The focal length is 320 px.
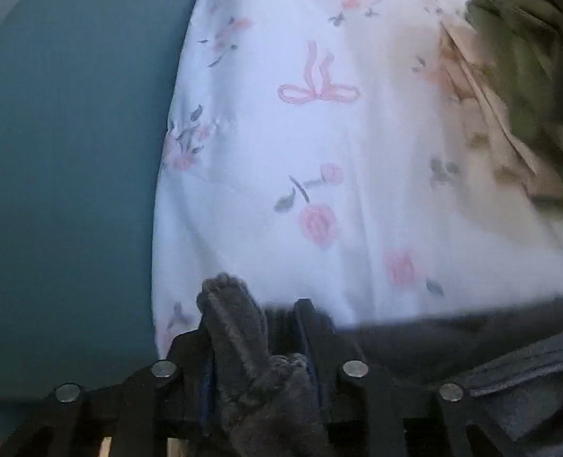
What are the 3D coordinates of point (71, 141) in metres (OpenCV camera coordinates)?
(-0.083, -0.035, 0.106)

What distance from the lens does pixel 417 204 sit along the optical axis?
0.146m

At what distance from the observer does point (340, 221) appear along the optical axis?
14.6cm

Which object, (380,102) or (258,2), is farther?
(258,2)

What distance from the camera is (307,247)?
0.142 meters

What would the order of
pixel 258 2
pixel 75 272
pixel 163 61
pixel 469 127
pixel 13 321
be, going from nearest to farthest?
pixel 13 321
pixel 75 272
pixel 469 127
pixel 163 61
pixel 258 2

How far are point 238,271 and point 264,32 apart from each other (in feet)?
0.558

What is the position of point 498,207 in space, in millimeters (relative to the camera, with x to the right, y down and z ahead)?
(112, -11, 139)

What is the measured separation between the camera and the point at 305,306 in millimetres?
109

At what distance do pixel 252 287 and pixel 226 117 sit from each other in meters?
0.095

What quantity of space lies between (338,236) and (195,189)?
73mm

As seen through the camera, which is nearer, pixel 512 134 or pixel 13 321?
pixel 13 321

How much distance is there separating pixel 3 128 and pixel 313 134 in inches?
5.52

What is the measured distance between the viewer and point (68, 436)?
46mm

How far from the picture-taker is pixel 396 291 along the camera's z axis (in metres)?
0.134

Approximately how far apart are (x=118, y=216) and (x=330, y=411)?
120 millimetres

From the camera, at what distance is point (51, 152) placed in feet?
0.311

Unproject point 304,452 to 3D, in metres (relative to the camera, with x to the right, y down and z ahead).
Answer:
(0.007, 0.054, 0.065)

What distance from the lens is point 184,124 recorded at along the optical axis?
0.172 metres

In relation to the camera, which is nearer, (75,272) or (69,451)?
(69,451)

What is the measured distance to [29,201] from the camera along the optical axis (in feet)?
0.272

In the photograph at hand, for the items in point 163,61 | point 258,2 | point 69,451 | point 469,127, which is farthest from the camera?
point 258,2

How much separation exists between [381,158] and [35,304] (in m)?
0.161
